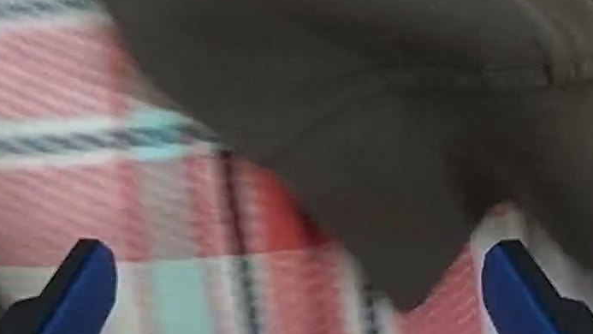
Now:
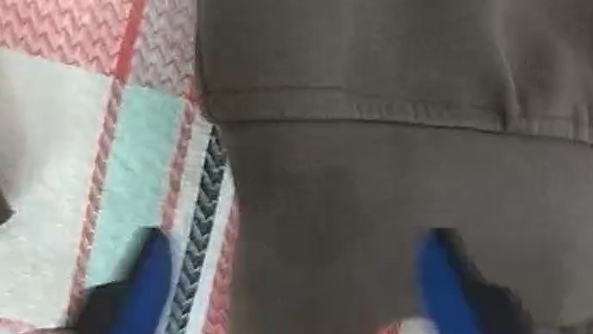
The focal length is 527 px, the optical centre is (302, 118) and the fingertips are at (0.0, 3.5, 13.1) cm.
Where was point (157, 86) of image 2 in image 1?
[172, 255]
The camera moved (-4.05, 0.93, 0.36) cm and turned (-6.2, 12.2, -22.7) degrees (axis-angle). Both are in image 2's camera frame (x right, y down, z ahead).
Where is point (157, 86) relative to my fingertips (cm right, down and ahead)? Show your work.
Match in image 1: (172, 255)
Lens distortion: small
With the camera's turn undone = (172, 255) rotated by (6.2, -12.2, 22.7) degrees = (14, 119)
Parallax in x = 14 − 157 = -143 px
Pixels from centre = 14 − 302 = -288 px
Depth = (focal length × move right − pixels from centre × move ahead) ÷ parallax = (527 × (-4.05) − (-288) × 0.36) ÷ (-143) = (-2134.35 − (-103.68)) ÷ (-143) = -2030.67 ÷ (-143) = 14.2 cm
Right of the camera = (x − centre x) × depth ÷ focal length = (157 − 302) × 14.2 ÷ 527 = -3.9 cm
Down from the camera = (y − centre y) × depth ÷ focal length = (86 − 118) × 14.2 ÷ 527 = -0.9 cm
Offset = (right, down, depth) − fingertips = (-3.9, -0.9, 14.2) − (0.0, 3.5, 13.1) = (-3.9, -4.4, 1.1) cm
Would the fingertips close on that exact spot? no
